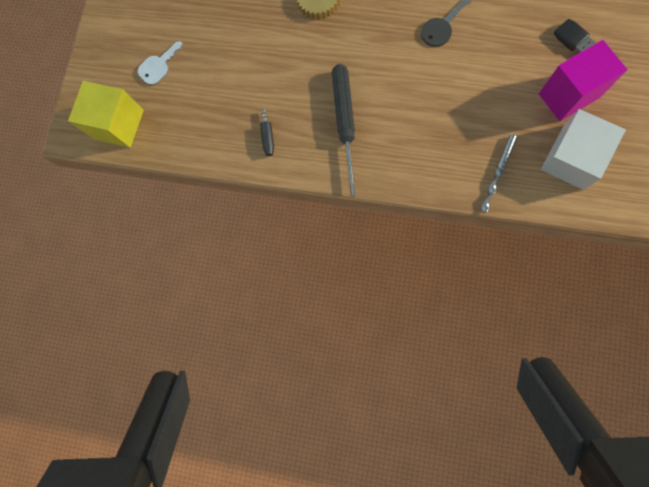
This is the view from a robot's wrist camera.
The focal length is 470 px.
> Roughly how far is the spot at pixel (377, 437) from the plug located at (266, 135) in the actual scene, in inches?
Approx. 28.7 inches.
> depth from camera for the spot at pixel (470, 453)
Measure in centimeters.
Approx. 90.9 centimeters.
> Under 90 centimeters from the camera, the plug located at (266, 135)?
Yes.
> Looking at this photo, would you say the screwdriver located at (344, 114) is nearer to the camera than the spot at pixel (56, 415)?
Yes.
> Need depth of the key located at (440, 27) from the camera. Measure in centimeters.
Approx. 40.9 centimeters.
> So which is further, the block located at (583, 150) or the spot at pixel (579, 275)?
The spot at pixel (579, 275).
